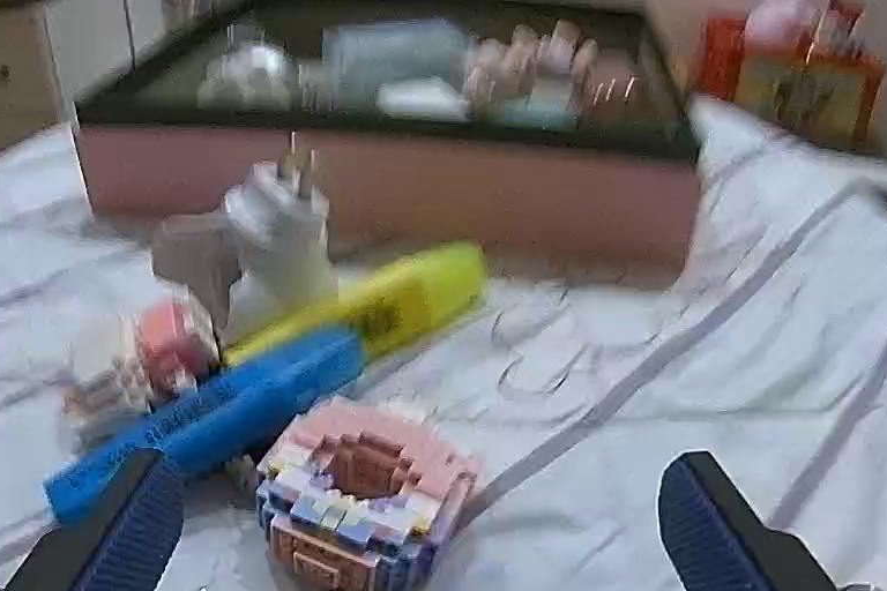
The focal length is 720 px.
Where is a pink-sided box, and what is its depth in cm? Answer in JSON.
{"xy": [606, 184], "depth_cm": 26.8}
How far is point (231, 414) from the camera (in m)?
0.186
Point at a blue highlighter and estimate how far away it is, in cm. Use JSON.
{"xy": [247, 402], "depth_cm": 18.9}
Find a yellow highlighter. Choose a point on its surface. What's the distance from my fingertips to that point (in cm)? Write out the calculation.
Where the fingertips would meet: pixel (421, 470), depth ~ 12.9 cm
Yellow highlighter: pixel (408, 298), depth ~ 24.2 cm
Ahead = object depth - fingertip depth = 24.2 - 12.9 = 11.3 cm
Right of the fingertips ~ -0.4 cm
Down from the fingertips ~ -2.8 cm
Straight-line distance = sqrt(ahead**2 + right**2 + down**2) = sqrt(11.3**2 + (-0.4)**2 + (-2.8)**2) = 11.6 cm
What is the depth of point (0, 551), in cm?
16.5
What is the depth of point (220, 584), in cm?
16.4
